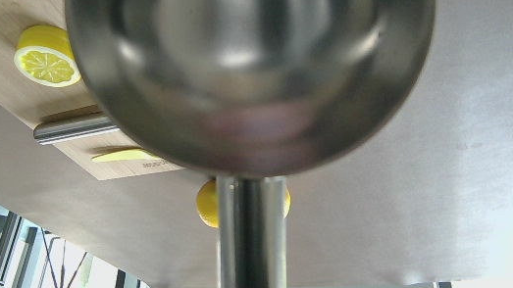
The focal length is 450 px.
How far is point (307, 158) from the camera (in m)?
0.110
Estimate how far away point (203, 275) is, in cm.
106.3
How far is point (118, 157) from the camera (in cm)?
56.6
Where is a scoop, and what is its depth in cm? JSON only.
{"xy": [249, 7], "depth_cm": 9.9}
